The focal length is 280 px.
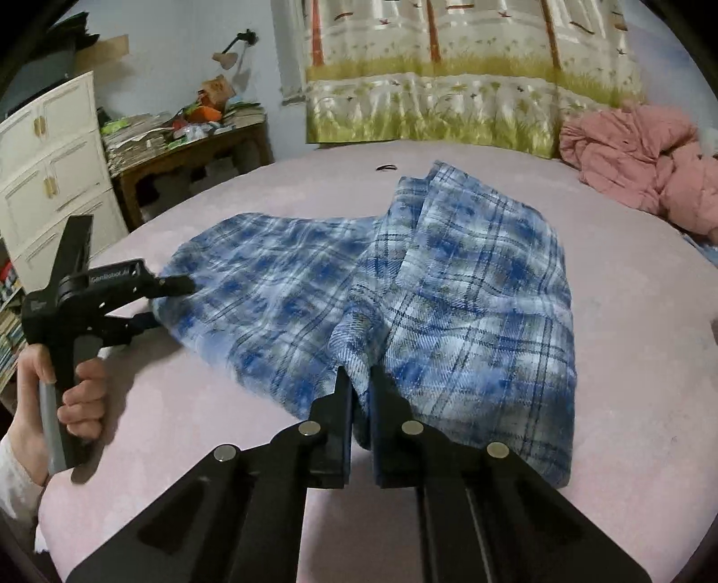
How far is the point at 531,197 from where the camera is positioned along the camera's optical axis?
438mm

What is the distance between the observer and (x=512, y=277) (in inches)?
6.46

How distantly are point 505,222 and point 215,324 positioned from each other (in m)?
0.241

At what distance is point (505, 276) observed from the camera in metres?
0.164

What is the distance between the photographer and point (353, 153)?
0.905 m

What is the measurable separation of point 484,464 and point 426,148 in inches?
40.08

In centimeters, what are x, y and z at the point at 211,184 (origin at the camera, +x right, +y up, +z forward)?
(-91.7, 74.6, 143.9)

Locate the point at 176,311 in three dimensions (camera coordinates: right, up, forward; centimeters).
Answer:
(-16.5, -0.7, 21.3)

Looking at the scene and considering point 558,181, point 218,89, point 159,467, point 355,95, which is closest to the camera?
point 159,467

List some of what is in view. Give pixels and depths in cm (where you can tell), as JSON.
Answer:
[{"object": "cluttered wooden side table", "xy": [189, 153], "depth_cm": 104.5}, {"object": "crumpled pink quilt", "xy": [642, 166]}, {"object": "pink bedspread", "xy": [628, 359]}, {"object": "tree-print curtain", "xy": [449, 76], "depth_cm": 79.1}, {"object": "blue plaid garment", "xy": [404, 287], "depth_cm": 17.5}]

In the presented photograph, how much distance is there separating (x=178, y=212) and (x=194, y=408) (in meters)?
0.694

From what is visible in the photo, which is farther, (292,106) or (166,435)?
(292,106)

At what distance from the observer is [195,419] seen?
0.529ft

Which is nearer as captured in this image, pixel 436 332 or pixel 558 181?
pixel 436 332

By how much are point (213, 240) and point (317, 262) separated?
0.180 metres

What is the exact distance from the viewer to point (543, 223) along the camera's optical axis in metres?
0.180

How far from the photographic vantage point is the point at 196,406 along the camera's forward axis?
170 mm

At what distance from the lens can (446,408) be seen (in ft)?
0.384
